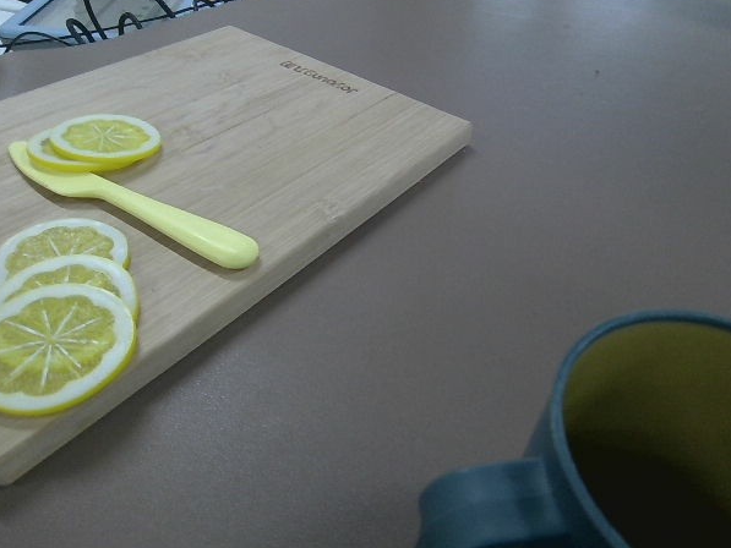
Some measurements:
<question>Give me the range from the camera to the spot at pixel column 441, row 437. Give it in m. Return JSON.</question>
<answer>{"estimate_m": 0.225}</answer>
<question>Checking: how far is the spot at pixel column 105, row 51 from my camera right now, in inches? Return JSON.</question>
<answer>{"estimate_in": 18.0}</answer>
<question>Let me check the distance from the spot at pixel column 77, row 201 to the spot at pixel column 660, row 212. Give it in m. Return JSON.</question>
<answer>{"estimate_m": 0.336}</answer>
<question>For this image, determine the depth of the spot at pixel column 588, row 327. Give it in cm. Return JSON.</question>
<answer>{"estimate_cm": 27.6}</answer>
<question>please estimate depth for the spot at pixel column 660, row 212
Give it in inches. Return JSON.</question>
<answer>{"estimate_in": 13.9}</answer>
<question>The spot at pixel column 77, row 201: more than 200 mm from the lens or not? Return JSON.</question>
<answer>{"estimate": true}</answer>
